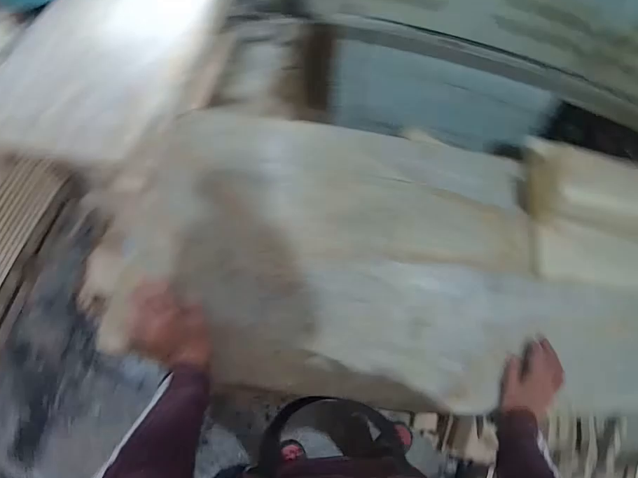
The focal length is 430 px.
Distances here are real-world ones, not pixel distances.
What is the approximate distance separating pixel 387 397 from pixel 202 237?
38.3 centimetres

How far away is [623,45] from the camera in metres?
0.550

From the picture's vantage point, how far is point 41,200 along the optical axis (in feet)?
4.215

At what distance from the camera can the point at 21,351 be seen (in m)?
1.325

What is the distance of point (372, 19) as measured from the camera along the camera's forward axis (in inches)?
27.97

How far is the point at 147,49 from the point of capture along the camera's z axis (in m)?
0.825

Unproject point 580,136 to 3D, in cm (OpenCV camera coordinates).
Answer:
(60.3, -20.7, 83.0)

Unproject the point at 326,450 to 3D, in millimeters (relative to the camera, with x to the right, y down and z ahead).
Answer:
(46, 670, 1250)

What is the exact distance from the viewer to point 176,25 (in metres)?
0.856

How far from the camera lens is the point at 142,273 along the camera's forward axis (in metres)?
0.627

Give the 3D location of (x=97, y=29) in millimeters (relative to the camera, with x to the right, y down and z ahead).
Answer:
(-539, -518, 875)

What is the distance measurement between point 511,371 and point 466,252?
0.212 metres

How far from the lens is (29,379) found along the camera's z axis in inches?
51.06

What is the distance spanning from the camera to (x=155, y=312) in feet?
1.967

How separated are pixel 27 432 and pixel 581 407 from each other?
1684 mm
